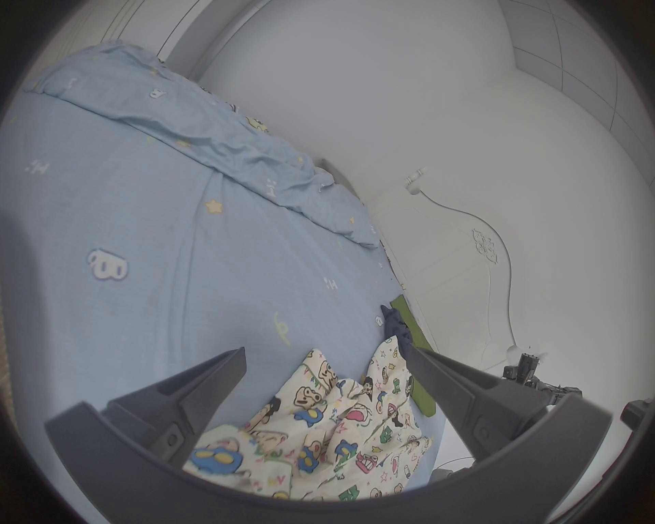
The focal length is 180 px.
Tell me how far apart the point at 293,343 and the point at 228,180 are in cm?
35.5

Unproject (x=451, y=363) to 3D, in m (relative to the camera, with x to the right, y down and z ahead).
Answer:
(0.056, 0.046, 0.063)

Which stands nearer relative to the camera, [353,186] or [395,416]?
[395,416]

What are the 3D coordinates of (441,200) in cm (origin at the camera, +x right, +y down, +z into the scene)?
(74.6, -40.7, 100.1)

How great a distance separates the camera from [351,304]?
46.5cm

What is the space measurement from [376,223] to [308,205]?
893 mm

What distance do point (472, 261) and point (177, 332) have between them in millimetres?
1177

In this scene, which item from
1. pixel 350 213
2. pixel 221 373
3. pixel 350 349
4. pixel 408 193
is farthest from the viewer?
pixel 408 193

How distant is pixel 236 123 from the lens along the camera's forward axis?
0.387 meters

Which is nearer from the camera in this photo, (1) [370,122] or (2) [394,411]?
(2) [394,411]

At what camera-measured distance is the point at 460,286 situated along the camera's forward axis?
830 mm

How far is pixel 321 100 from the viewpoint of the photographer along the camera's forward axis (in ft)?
3.308

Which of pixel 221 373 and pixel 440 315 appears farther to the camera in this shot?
pixel 440 315

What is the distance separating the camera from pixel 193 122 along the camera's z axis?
26.5 cm

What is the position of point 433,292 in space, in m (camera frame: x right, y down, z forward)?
(0.612, 0.173, 0.921)

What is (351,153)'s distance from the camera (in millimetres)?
1452

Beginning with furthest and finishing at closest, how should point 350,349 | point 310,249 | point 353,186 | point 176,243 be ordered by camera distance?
point 353,186
point 310,249
point 350,349
point 176,243

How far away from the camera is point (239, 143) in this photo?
1.132 feet

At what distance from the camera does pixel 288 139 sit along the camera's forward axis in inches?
47.17

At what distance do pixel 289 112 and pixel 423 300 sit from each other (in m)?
1.555

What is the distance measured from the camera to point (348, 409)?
0.227 m

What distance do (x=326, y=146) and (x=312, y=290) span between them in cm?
141.6

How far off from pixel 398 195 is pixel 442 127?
0.780 metres
